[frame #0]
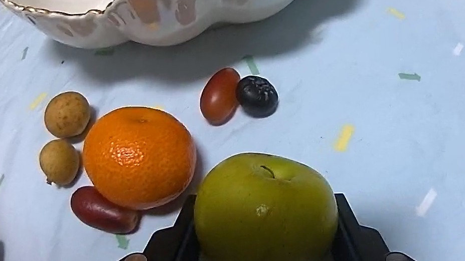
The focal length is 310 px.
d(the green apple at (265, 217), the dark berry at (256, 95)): 7.2 cm.
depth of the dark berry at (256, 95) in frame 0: 14.5 cm.
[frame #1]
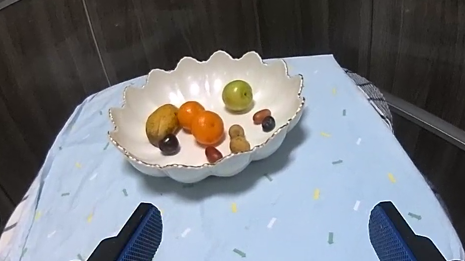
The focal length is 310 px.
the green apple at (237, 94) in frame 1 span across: 4.7 cm.
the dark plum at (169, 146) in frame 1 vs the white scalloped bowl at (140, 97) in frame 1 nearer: The dark plum.
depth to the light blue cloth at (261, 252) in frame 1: 29.6 cm.
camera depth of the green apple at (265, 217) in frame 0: 8.5 cm.
